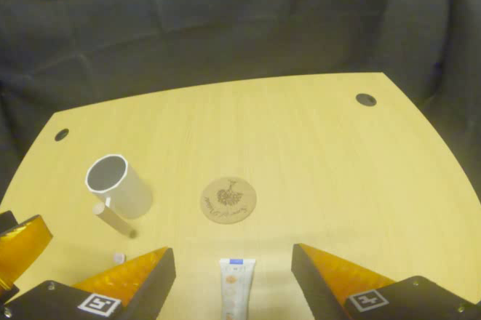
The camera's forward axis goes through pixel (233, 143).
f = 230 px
Taking the camera as the origin, where is the white toothpaste tube? Express it as x, y, z in meters along x right, y down, z forward. [0.006, 0.200, 0.291]
What is the 3D position of the white cup relative to the camera, given as x, y, z in meters with axes x right, y down, z forward? [-0.173, 0.072, 0.316]
